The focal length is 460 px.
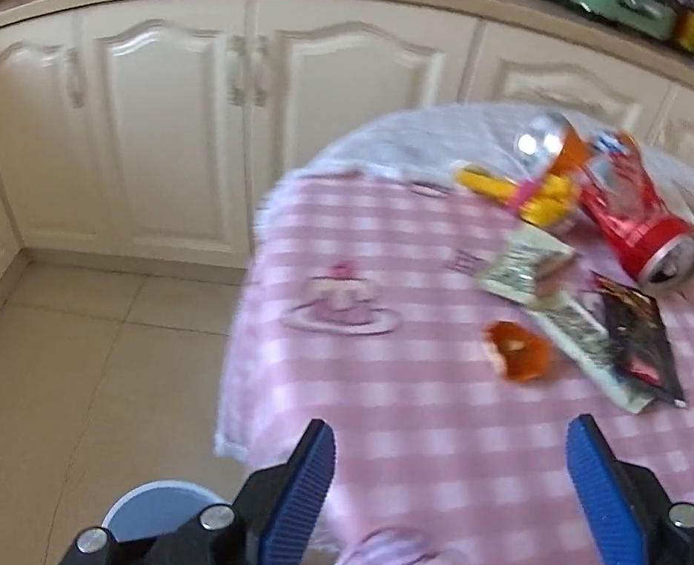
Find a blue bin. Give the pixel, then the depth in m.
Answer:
(155, 518), 0.591 m

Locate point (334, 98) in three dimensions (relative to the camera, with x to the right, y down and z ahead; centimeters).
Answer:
(-3.5, -34.4, 81.5)

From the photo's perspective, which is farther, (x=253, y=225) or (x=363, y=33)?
(x=253, y=225)

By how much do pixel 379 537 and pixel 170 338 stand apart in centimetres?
103.7

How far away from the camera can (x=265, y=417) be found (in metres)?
0.206

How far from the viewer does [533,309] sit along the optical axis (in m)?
0.234

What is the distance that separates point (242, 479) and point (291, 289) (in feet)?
2.434

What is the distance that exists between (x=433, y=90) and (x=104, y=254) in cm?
97.1

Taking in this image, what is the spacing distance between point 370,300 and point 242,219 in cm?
85.9

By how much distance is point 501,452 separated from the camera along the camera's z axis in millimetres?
174

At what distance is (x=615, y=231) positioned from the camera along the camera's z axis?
0.248m

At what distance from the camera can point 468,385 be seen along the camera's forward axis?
20.0cm

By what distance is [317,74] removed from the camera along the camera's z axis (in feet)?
2.572

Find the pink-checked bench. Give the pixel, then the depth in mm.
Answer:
[416, 437], 179 mm

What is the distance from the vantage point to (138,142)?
91.6 cm

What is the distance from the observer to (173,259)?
115.0 cm

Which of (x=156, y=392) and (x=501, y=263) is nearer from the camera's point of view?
(x=501, y=263)

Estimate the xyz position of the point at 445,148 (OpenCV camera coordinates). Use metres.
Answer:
(0.079, -0.113, 0.365)

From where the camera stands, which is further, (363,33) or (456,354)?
(363,33)
